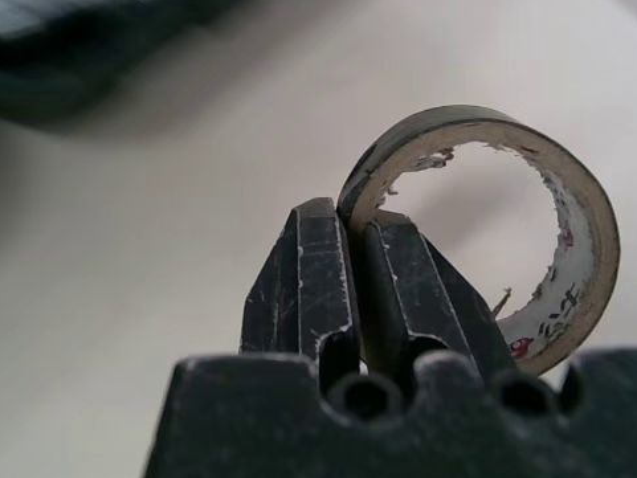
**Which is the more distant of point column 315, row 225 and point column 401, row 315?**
point column 315, row 225

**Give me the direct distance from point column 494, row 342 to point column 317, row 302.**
roughly 23 millimetres

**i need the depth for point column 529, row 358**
roughly 102 millimetres

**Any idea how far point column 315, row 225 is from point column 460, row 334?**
roughly 34 millimetres

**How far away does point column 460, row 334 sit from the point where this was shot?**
roughly 65 millimetres

